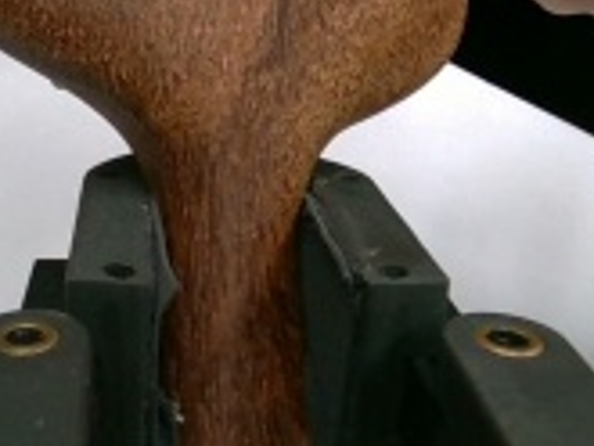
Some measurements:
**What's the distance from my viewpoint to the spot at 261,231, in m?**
0.087 meters.

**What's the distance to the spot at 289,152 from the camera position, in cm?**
8.9 centimeters.

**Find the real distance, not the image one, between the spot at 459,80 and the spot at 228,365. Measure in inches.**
16.7 inches.

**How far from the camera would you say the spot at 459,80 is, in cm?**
48.2 centimeters.

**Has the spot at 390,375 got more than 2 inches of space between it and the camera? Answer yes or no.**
Yes.

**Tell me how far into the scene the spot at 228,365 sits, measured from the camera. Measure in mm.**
83 millimeters.

